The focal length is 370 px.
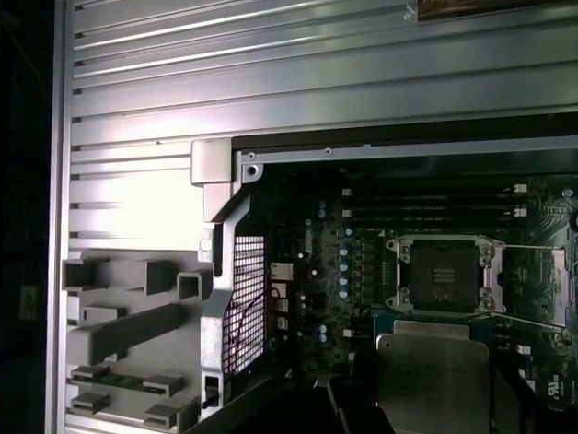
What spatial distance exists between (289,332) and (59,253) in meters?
0.29

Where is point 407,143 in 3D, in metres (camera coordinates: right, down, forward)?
(0.058, -0.036, 0.178)

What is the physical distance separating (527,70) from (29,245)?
175.6cm

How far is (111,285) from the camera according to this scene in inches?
15.10

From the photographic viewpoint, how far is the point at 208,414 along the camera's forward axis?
20.3 cm

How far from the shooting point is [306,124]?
340 mm

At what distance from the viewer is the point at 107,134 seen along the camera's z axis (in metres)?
0.40

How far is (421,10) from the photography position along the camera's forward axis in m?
0.31

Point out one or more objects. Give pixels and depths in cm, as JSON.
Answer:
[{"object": "cpu", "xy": [432, 377], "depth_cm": 13.6}]

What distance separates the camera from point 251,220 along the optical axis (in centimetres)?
24.1

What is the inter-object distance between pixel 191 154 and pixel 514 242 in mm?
238

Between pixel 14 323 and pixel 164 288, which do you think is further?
pixel 14 323

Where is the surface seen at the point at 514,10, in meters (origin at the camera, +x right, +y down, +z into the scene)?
(0.182, -0.167, 0.295)

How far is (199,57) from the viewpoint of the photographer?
1.236 ft

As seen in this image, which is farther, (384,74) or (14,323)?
(14,323)

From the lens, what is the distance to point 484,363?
13.1 centimetres

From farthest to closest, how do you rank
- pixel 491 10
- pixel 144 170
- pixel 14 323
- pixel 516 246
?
pixel 14 323 → pixel 144 170 → pixel 491 10 → pixel 516 246

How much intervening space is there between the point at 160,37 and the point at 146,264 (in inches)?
9.65
